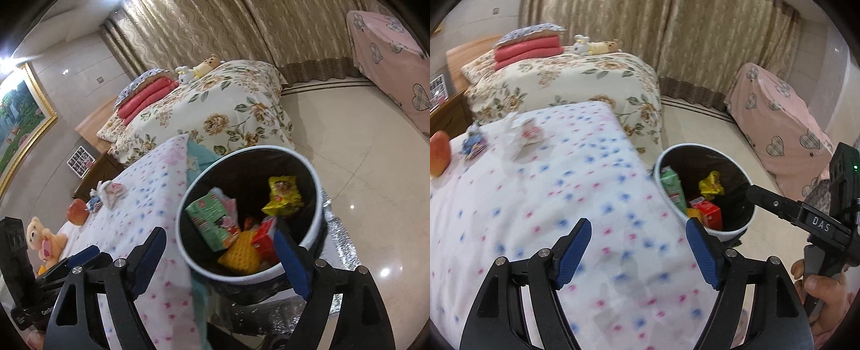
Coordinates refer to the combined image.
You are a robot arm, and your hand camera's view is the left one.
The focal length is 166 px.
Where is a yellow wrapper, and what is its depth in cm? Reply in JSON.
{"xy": [284, 195], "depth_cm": 23.4}
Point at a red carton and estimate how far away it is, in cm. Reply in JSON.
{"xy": [264, 237], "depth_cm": 20.3}
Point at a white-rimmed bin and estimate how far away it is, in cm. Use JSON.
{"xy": [317, 183], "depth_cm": 16.3}
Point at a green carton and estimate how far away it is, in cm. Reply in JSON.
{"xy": [212, 223], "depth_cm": 23.9}
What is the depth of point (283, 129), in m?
0.733
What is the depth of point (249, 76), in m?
0.768
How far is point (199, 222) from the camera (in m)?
0.246
